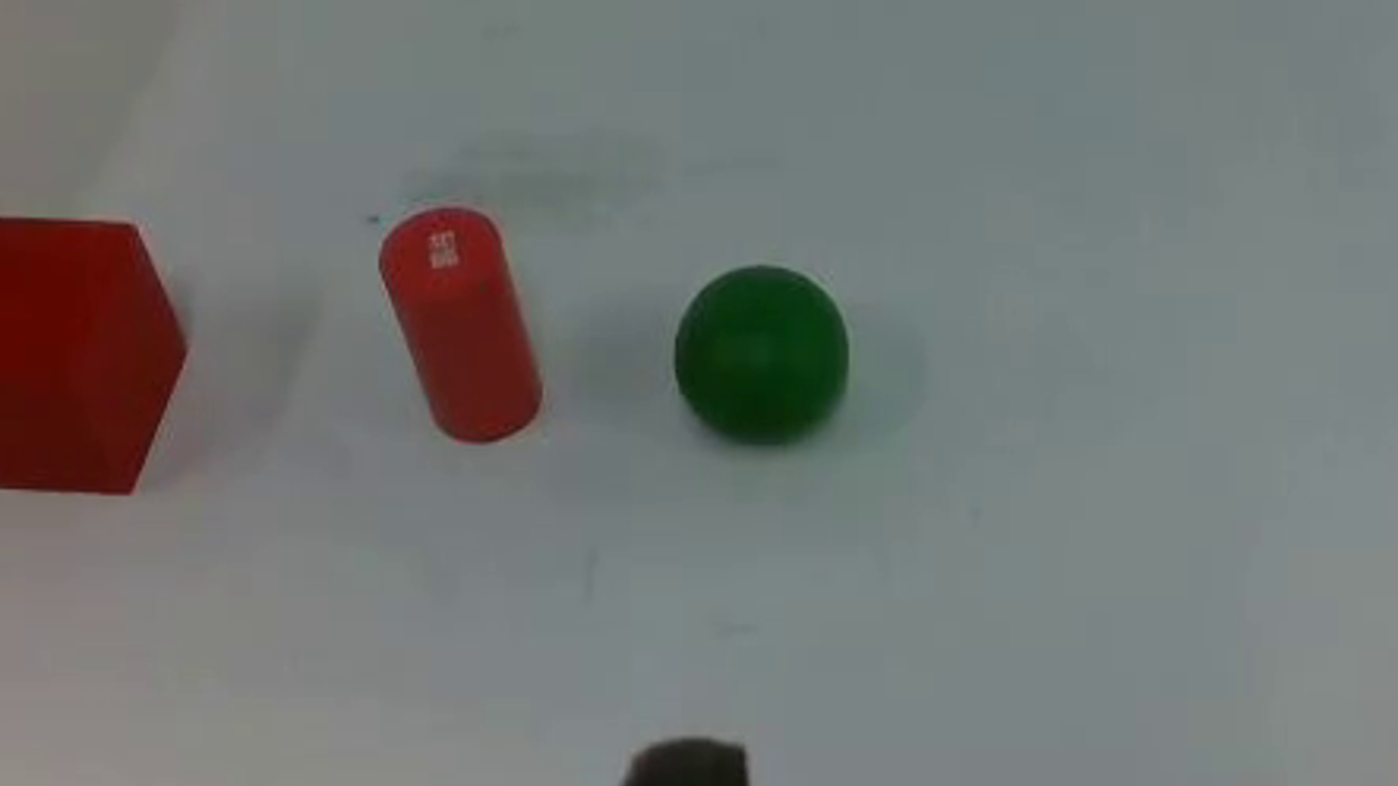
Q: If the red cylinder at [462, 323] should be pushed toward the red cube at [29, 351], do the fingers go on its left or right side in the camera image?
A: right
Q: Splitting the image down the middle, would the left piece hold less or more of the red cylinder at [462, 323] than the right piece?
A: more
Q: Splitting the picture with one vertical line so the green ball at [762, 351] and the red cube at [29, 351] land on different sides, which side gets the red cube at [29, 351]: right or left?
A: left
